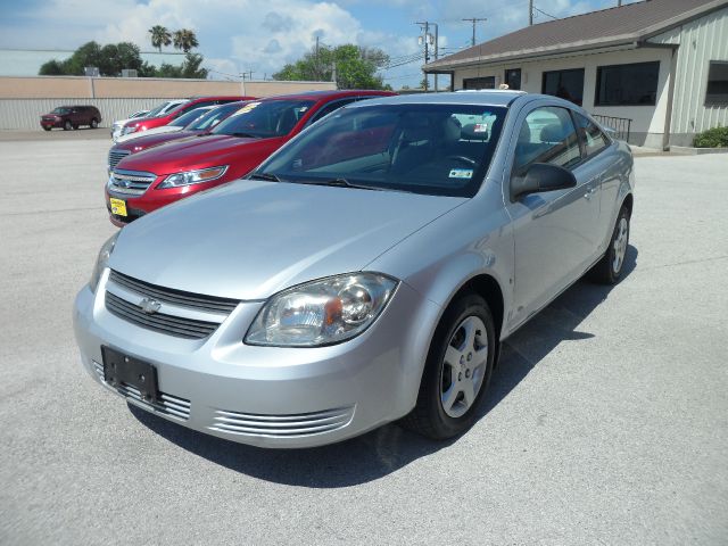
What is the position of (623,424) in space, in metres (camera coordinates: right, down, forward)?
(1.26, 0.74, 3.02)

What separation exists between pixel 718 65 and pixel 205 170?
17.9 metres

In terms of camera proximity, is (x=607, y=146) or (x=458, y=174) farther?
(x=607, y=146)

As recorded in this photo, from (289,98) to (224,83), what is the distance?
46.2 m

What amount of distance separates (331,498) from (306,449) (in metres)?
0.37

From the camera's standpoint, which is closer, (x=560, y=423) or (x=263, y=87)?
(x=560, y=423)

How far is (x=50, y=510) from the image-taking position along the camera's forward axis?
243 cm

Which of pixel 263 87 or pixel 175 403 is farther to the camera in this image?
pixel 263 87

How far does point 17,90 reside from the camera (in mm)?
46500

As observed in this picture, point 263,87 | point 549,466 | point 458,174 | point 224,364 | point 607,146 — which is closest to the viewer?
point 224,364

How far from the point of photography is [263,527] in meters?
2.34

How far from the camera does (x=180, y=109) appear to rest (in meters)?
17.8

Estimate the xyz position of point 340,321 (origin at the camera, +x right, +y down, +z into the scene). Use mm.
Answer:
(-87, 180, 2320)

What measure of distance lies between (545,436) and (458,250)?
1.00 m

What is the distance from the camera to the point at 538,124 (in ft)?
12.4

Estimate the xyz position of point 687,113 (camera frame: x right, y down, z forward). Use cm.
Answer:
(936, -462, 1802)

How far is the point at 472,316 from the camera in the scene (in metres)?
2.86

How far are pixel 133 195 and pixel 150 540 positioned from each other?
4317 mm

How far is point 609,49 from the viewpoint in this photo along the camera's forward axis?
18.0 metres

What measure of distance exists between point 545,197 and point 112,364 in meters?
2.41

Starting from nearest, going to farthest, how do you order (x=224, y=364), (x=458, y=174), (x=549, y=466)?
(x=224, y=364) < (x=549, y=466) < (x=458, y=174)

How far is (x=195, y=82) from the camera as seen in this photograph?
50281mm

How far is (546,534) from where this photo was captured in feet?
7.50
